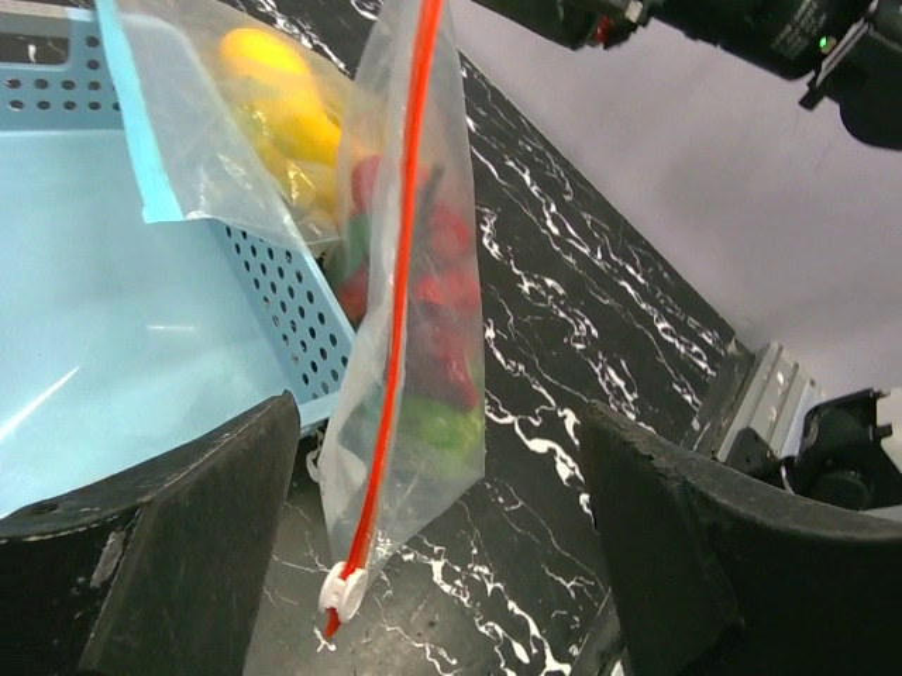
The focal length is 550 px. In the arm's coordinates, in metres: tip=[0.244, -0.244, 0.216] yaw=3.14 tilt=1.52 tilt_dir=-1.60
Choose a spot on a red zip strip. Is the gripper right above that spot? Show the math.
Red zip strip: pixel (415, 106)
Where the gripper would land: (254, 574)
Gap right in the image ~ -0.022 m (measured in the arm's xy plane; from this camera angle, the point appears right of the landing spot)
Gap up in the image ~ 0.095 m
Image right, in the arm's axes = (cos(yaw), sin(yaw)) = (cos(3.14), sin(3.14)) = (-1.000, 0.002)
Image up, in the arm's axes = (-sin(yaw), cos(yaw)) = (-0.002, -1.000)
Move = gap right * image right + gap up * image up = -0.022 * (-1.000, 0.002) + 0.095 * (-0.002, -1.000) = (0.022, -0.095) m
New position = tip + move = (0.244, -0.244) + (0.022, -0.095) = (0.266, -0.339) m
Length of the move = sqrt(0.022**2 + (-0.095)**2) = 0.098 m
Lined up (within 0.02 m)? 0.098 >= 0.02, so no
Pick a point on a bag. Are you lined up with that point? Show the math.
Bag: pixel (233, 109)
Where the gripper would land: (254, 574)
Gap right in the image ~ -0.088 m
Gap up in the image ~ 0.265 m
Image right, in the arm's axes = (cos(yaw), sin(yaw)) = (cos(3.14), sin(3.14)) = (-1.000, 0.002)
Image up, in the arm's axes = (-sin(yaw), cos(yaw)) = (-0.002, -1.000)
Move = gap right * image right + gap up * image up = -0.088 * (-1.000, 0.002) + 0.265 * (-0.002, -1.000) = (0.087, -0.265) m
New position = tip + move = (0.244, -0.244) + (0.087, -0.265) = (0.331, -0.509) m
Length of the move = sqrt(0.087**2 + (-0.265)**2) = 0.279 m
Lined up (within 0.02 m)? 0.279 >= 0.02, so no
